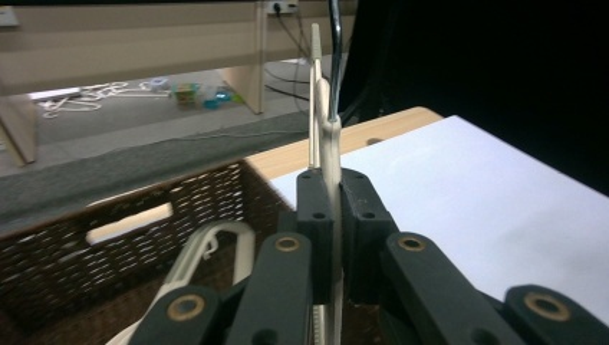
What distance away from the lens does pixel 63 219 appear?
0.916ft

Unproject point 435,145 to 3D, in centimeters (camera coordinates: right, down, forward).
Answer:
(27.6, -5.6, 65.4)

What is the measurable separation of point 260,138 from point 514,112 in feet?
3.96

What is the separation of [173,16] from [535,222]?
1.53m

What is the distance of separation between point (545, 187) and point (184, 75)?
7.445ft

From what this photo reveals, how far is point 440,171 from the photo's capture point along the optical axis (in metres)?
0.59

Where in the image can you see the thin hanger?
(326,108)

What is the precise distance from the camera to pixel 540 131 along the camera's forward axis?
1031mm

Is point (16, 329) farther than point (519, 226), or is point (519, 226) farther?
point (519, 226)

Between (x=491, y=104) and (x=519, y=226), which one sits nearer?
(x=519, y=226)

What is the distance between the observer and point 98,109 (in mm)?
1854

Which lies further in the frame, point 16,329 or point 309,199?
point 16,329

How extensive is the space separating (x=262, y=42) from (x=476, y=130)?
130.1cm

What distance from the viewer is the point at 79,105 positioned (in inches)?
73.64

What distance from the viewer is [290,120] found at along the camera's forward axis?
1971 mm

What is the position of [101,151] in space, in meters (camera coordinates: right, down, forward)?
(-1.032, -0.106, 1.570)

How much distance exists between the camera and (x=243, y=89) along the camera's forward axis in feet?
6.73

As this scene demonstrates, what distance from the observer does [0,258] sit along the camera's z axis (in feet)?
0.87
